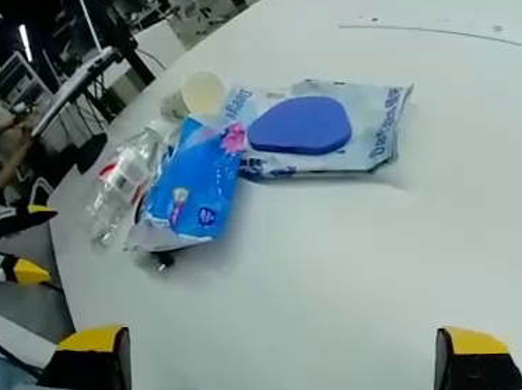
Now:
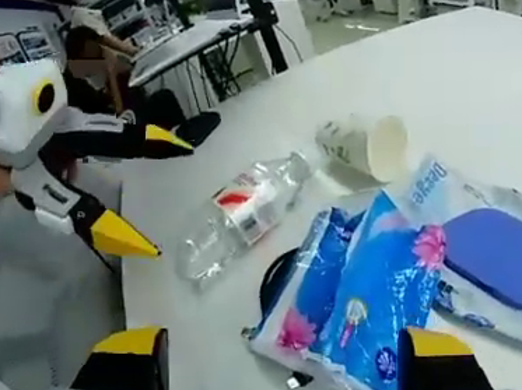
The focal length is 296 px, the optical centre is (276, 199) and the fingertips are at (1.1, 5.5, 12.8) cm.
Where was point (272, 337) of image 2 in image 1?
[135, 235]
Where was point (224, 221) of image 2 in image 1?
[104, 186]
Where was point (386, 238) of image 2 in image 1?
[201, 146]
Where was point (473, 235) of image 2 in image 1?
[275, 121]
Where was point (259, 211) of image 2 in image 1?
[126, 171]
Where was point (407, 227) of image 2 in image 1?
[215, 133]
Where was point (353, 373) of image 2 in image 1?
[183, 232]
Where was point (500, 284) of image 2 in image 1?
[300, 142]
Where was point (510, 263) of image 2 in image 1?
[308, 125]
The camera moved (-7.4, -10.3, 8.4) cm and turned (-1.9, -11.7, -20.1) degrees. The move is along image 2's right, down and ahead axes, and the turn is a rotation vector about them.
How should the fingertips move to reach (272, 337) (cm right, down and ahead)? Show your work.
Match in image 1: (135, 235)
Lens distortion: too large to triangulate
Depth ~ 18.6 cm
Right of the camera ~ -0.3 cm
Down from the camera ~ 9.5 cm
From the fingertips = (right, down, depth) - fingertips = (-0.3, 9.5, 18.6) - (1.1, 5.5, 12.8) = (-1.4, 4.0, 5.8) cm
Between the fingers? no
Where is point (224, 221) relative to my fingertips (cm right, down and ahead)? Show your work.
Match in image 1: (104, 186)
Lens distortion: too large to triangulate
Depth ~ 25.5 cm
Right of the camera = (x - centre x) * depth / focal length = (224 - 276) * 25.5 / 296 = -4.5 cm
Down from the camera = (y - centre y) * depth / focal length = (221 - 199) * 25.5 / 296 = 1.9 cm
From the fingertips = (right, down, depth) - fingertips = (-4.5, 1.9, 25.5) - (1.1, 5.5, 12.8) = (-5.6, -3.6, 12.7) cm
Between the fingers? no
